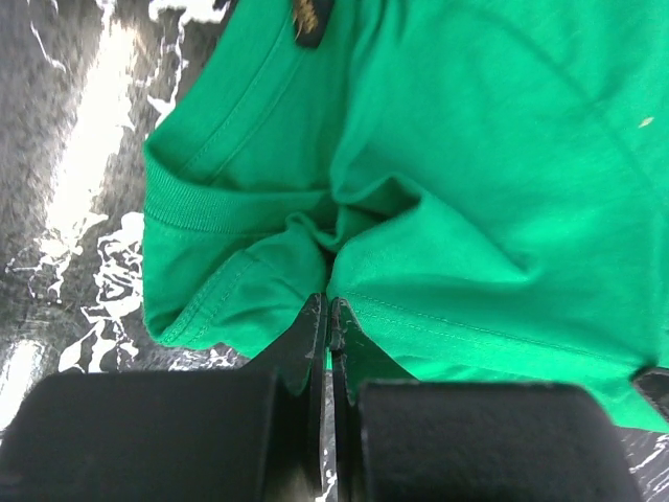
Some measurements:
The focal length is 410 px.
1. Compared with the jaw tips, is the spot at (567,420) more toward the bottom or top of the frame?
bottom
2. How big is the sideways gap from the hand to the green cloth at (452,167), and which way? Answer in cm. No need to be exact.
right by 5
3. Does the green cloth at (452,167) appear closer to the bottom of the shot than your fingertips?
no
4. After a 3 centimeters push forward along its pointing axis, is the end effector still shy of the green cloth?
yes
